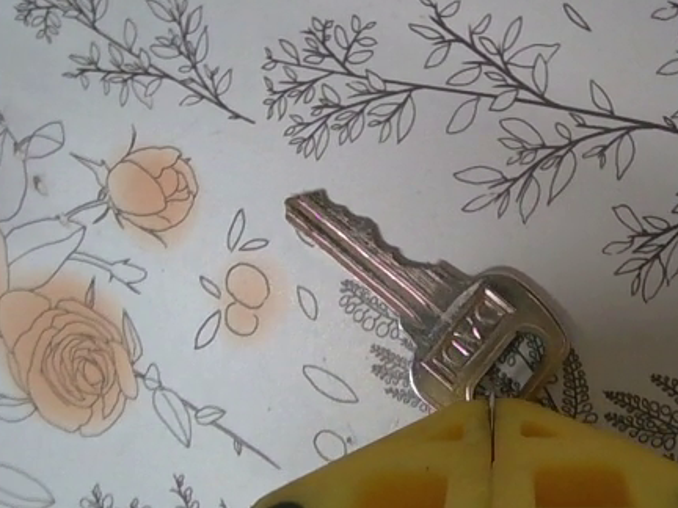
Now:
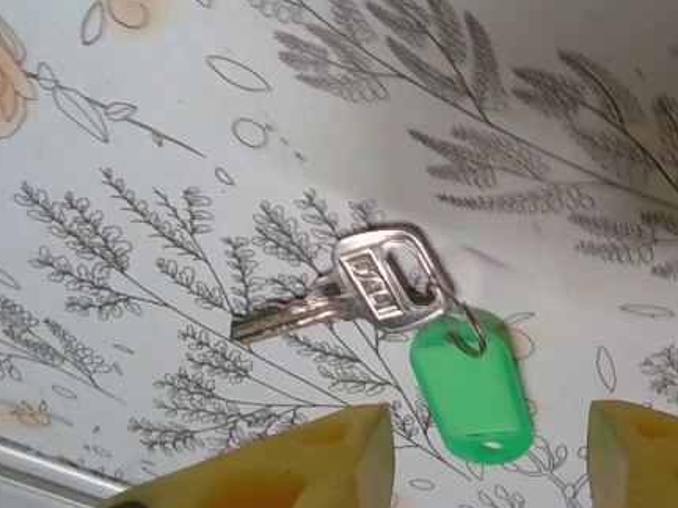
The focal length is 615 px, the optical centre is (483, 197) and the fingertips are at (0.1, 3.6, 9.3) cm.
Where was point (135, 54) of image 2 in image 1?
[238, 360]
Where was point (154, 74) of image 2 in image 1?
[251, 380]
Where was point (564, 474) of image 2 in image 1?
out of view
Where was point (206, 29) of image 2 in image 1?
[308, 339]
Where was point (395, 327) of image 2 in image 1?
out of view
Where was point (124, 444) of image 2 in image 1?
out of view
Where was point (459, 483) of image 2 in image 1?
out of view
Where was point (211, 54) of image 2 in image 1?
[307, 363]
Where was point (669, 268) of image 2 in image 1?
out of view
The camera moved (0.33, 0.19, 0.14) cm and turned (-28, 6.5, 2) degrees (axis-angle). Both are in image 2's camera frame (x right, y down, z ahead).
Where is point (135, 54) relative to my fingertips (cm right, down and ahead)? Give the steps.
Match in image 1: (238, 360)
Lens distortion: small, but the shift is too small to rely on once the turn is undone
Depth ≈ 10.6 cm
Right of the camera = (x − centre x) × depth / focal length = (135 − 483) × 10.6 / 615 = -6.0 cm
Down from the camera = (y − centre y) × depth / focal length = (54 − 197) × 10.6 / 615 = -2.5 cm
From the fingertips = (right, down, depth) − fingertips = (-6.0, -2.5, 10.6) − (0.1, 3.6, 9.3) = (-6.1, -6.1, 1.3) cm
Is that point where the fingertips would close? no
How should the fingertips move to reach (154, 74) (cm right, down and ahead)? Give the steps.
Match in image 1: (251, 380)
Lens distortion: small, but the shift is too small to rely on once the turn is undone
Depth ≈ 10.8 cm
Right of the camera = (x − centre x) × depth / focal length = (154 − 483) × 10.8 / 615 = -5.8 cm
Down from the camera = (y − centre y) × depth / focal length = (74 − 197) × 10.8 / 615 = -2.2 cm
From the fingertips = (right, down, depth) − fingertips = (-5.8, -2.2, 10.8) − (0.1, 3.6, 9.3) = (-5.9, -5.8, 1.5) cm
Is that point where the fingertips would close? no
